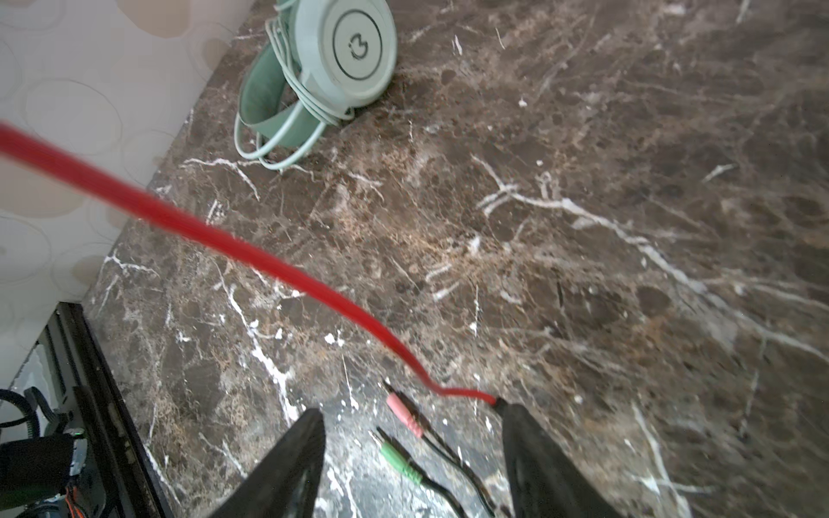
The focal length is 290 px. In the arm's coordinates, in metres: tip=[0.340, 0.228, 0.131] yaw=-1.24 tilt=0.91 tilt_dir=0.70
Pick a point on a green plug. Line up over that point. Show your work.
Green plug: pixel (390, 452)
Spot straight below the gripper: (484, 396)
Offset right in the picture ≈ -0.071 m
Offset up in the picture ≈ -0.036 m
Picture right, in the arm's axes = (cos(yaw), sin(yaw)) = (cos(-1.24), sin(-1.24)) = (0.325, -0.946)
Picture up, in the arm's axes = (-sin(yaw), cos(yaw)) = (0.946, 0.325)
Move = offset right · picture right + offset up · picture up = -0.071 · (0.325, -0.946) + (-0.036) · (0.946, 0.325) = (-0.057, 0.055) m
New position = tip + move = (0.340, 0.228) + (-0.057, 0.055) = (0.283, 0.283) m
Length of the move = √((-0.057)² + 0.055²) = 0.079 m
Already lined up (within 0.02 m)? 0.079 ≥ 0.02, so no
